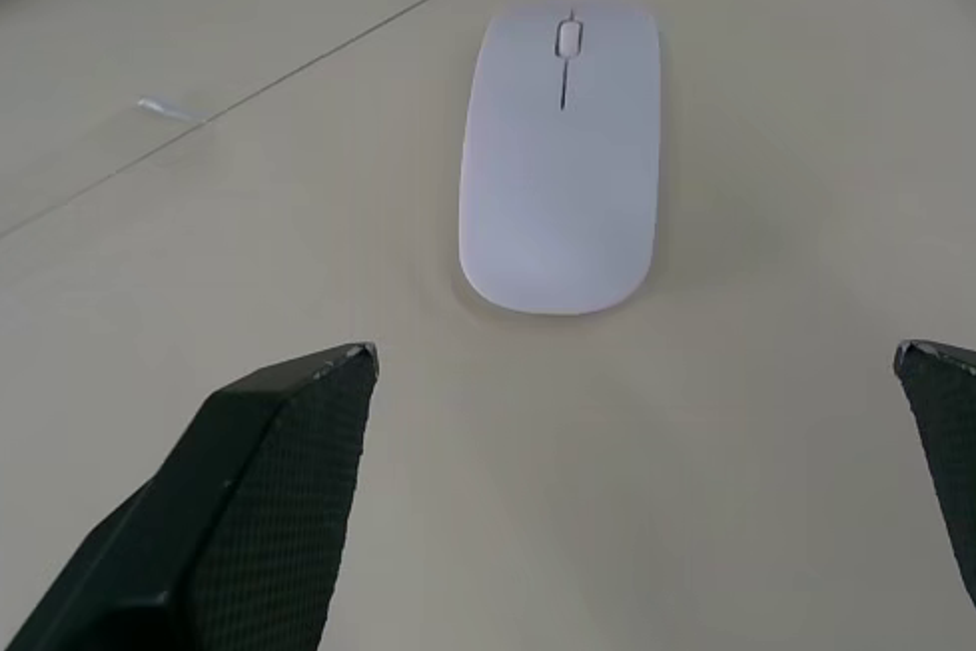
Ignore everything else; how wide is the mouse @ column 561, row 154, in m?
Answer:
0.064 m
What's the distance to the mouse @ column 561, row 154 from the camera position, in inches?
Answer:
9.8 in
